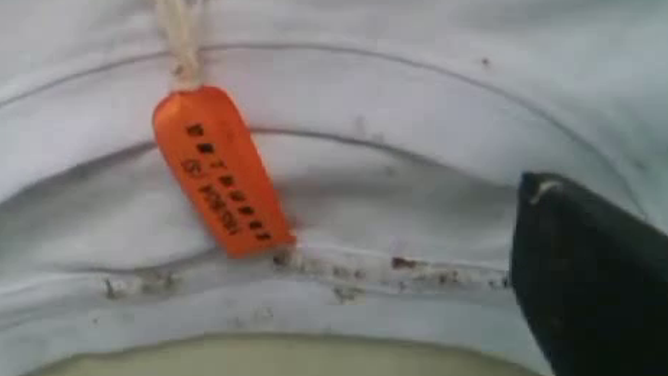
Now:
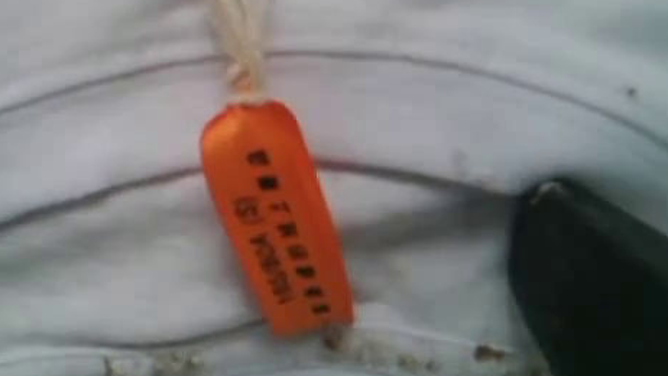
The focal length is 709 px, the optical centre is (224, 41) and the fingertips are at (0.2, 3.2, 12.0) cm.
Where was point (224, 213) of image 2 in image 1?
[176, 171]
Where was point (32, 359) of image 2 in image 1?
[49, 283]
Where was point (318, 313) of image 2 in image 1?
[262, 239]
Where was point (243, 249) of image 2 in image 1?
[195, 197]
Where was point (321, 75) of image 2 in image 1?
[250, 62]
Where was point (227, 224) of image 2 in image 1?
[180, 179]
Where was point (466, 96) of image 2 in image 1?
[362, 72]
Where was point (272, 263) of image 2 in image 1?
[219, 206]
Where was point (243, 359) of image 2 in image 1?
[211, 275]
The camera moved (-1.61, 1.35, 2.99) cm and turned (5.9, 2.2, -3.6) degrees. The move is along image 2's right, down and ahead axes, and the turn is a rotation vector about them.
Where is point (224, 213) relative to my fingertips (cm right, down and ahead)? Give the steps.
In image 1: (176, 171)
Lens distortion: small
Corrected for the turn = (176, 171) rotated by (-5.9, -2.2, 3.6) degrees = (136, 245)
Disparity in x = 136 - 224 = -88 px
Pixels from centre = 136 - 224 = -88 px
Depth = (focal length * move right - pixels from centre * move ahead) / disparity = (709 * (-1.61) - (-88) * 2.99) / (-88) = (-1141.49 - (-263.12)) / (-88) = -878.37 / (-88) = 10.0 cm
Right of the camera = (x - centre x) * depth / focal length = (224 - 224) * 10.0 / 709 = 0.0 cm
Down from the camera = (y - centre y) * depth / focal length = (213 - 41) * 10.0 / 709 = 2.4 cm
From the fingertips = (right, down, depth) - fingertips = (0.0, 2.4, 10.0) - (0.2, 3.2, 12.0) = (-0.2, -0.8, -2.0) cm
Between the fingers? maybe
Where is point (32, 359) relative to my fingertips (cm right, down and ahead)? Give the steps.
In image 1: (49, 283)
Lens distortion: small
Corrected for the turn = (49, 283) rotated by (-5.9, -2.2, 3.6) degrees = (-6, 358)
Disparity in x = -6 - 32 = -38 px
Pixels from centre = -6 - 224 = -230 px
Depth = (focal length * move right - pixels from centre * move ahead) / disparity = (709 * (-1.61) - (-230) * 2.99) / (-38) = (-1141.49 - (-687.7)) / (-38) = -453.79 / (-38) = 11.9 cm
Right of the camera = (x - centre x) * depth / focal length = (32 - 224) * 11.9 / 709 = -3.2 cm
Down from the camera = (y - centre y) * depth / focal length = (359 - 41) * 11.9 / 709 = 5.3 cm
From the fingertips = (right, down, depth) - fingertips = (-3.2, 5.3, 11.9) - (0.2, 3.2, 12.0) = (-3.4, 2.1, -0.1) cm
Between the fingers? no
